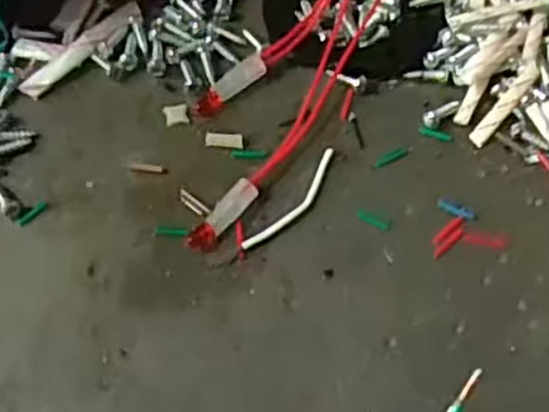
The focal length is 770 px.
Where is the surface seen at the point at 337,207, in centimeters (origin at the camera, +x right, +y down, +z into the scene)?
(1.9, 0.1, 23.0)

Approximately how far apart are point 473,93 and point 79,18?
13.1 centimetres

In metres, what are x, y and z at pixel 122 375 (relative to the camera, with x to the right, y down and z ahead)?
(-0.041, 0.046, 0.210)

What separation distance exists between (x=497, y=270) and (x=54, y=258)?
12.8cm

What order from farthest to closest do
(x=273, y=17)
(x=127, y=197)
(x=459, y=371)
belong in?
(x=273, y=17) > (x=127, y=197) > (x=459, y=371)

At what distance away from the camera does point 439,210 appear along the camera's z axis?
229 millimetres

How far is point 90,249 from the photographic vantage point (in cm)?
22.6

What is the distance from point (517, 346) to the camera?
213mm

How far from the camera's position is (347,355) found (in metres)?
0.211

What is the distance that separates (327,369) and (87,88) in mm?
118

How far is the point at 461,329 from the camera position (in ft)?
0.704

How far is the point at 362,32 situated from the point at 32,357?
0.142 m

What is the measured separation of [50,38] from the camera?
0.255 metres

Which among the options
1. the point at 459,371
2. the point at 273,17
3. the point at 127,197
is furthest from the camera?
the point at 273,17

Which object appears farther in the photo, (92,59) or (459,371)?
(92,59)

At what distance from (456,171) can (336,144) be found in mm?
38

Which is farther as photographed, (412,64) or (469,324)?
(412,64)

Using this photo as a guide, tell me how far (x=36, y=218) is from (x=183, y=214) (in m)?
0.044

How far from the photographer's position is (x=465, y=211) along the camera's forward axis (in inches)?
8.97

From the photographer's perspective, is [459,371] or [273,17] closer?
[459,371]

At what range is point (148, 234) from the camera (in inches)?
8.93

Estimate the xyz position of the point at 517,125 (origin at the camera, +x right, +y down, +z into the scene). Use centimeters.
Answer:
(7.6, -2.5, 23.9)

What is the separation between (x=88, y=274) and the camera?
222 mm
